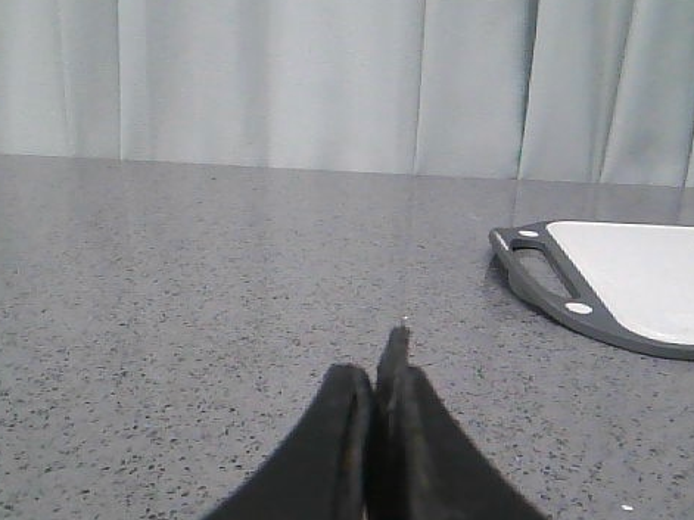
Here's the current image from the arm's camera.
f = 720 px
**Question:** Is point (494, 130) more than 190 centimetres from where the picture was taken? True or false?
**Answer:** false

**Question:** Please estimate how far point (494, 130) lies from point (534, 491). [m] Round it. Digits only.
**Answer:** 0.55

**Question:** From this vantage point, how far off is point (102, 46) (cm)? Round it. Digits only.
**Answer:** 74

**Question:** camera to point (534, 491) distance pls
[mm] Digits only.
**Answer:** 273

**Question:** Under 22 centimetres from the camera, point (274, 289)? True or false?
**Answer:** false

